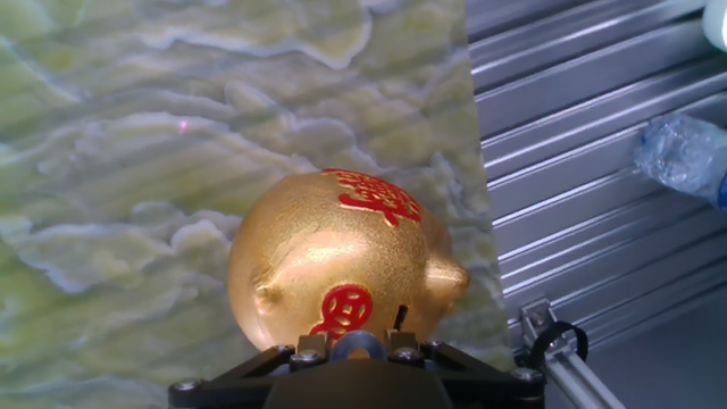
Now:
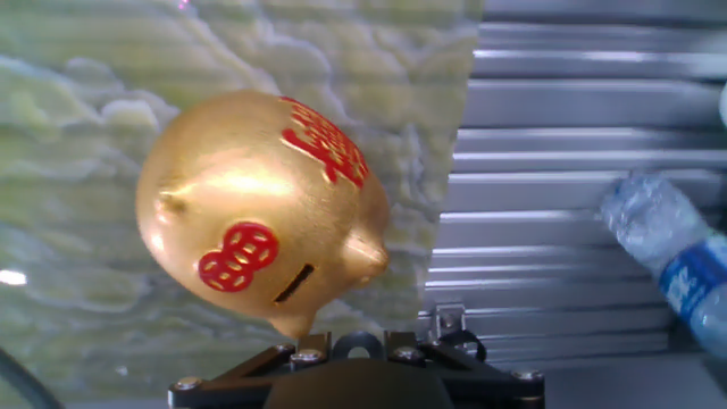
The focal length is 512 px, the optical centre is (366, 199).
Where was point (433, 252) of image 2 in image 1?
[499, 259]
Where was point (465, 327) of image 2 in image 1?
[556, 319]
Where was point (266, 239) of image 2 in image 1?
[358, 295]
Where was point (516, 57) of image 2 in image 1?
[507, 61]
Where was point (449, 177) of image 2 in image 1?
[487, 186]
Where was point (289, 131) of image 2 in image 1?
[343, 195]
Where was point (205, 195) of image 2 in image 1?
[294, 277]
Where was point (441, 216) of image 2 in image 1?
[493, 223]
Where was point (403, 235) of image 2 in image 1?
[466, 253]
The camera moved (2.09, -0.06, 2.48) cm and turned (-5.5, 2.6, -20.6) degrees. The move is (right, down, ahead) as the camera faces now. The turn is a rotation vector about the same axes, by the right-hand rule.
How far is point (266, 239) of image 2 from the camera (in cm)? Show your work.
In image 1: (358, 295)
Lens distortion: small
With the camera's turn undone = (358, 295) rotated by (5.5, -2.6, 20.6) degrees = (311, 233)
Parallax in x = 311 − 266 = 45 px
Pixels from centre = 311 − 366 = -55 px
Depth = (focal length × move right − pixels from centre × move ahead) / parallax = (512 × 2.09 − (-55) × 2.48) / 45 = (1070.08 − (-136.4)) / 45 = 1206.48 / 45 = 26.8 cm
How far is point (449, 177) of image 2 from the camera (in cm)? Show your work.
In image 1: (487, 186)
Lens distortion: small
With the camera's turn undone = (487, 186) rotated by (5.5, -2.6, 20.6) degrees = (469, 177)
Parallax in x = 469 − 449 = 20 px
Pixels from centre = 469 − 366 = 103 px
Depth = (focal length × move right − pixels from centre × move ahead) / parallax = (512 × 2.09 − 103 × 2.48) / 20 = (1070.08 − 255.44) / 20 = 814.64 / 20 = 40.7 cm
